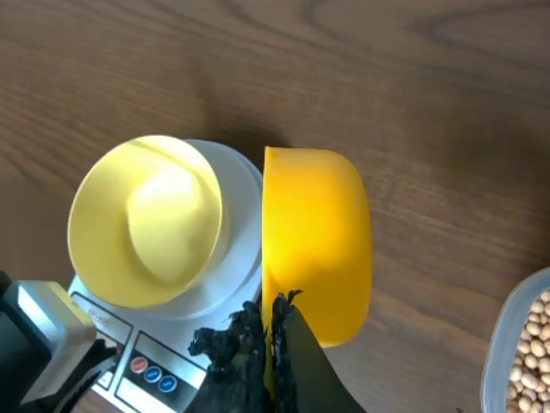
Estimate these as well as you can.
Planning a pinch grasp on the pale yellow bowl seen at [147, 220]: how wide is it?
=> 0.118 m.
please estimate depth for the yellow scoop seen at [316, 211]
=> 0.115 m.
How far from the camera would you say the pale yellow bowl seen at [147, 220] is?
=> 0.332 m.
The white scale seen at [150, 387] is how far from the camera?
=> 0.321 m.
